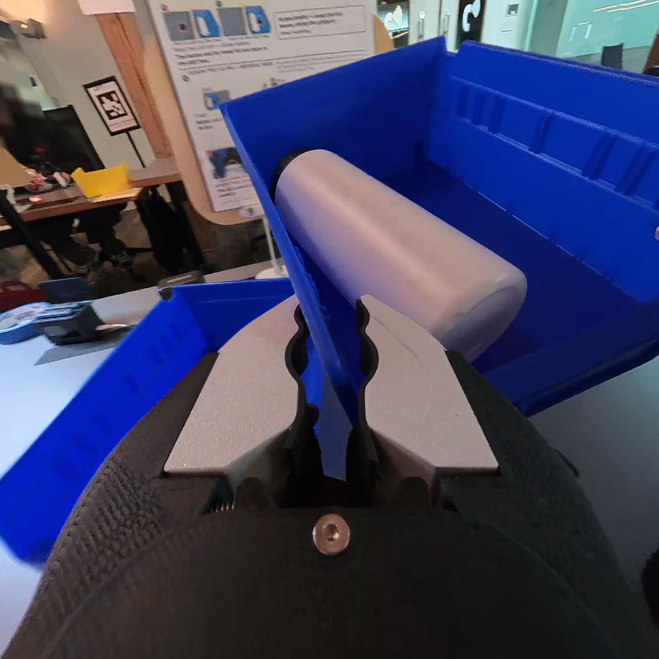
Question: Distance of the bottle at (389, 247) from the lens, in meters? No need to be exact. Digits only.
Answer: 0.16

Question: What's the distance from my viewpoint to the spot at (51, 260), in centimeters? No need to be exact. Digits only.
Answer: 130

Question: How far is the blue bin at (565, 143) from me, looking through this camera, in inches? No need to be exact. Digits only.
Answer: 8

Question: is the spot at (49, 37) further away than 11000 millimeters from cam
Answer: No

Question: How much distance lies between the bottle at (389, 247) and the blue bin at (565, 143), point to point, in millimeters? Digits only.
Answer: 160

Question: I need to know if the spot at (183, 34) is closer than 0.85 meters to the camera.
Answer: Yes

